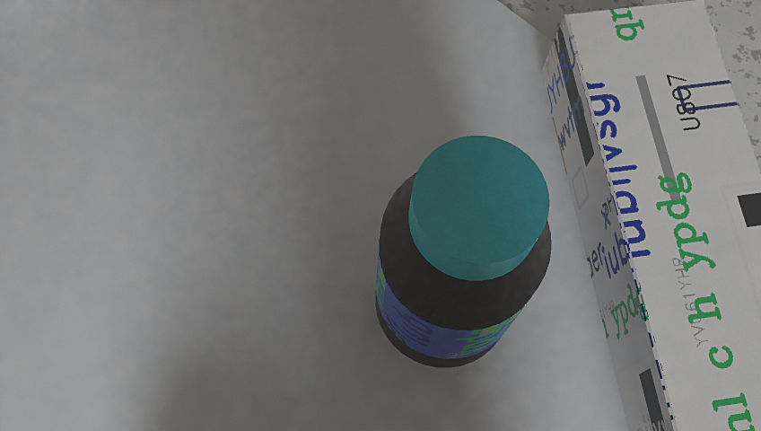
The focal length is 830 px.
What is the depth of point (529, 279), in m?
0.197
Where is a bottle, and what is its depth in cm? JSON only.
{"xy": [461, 250], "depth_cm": 17.7}
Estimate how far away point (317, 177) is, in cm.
27.6
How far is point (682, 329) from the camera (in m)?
0.224
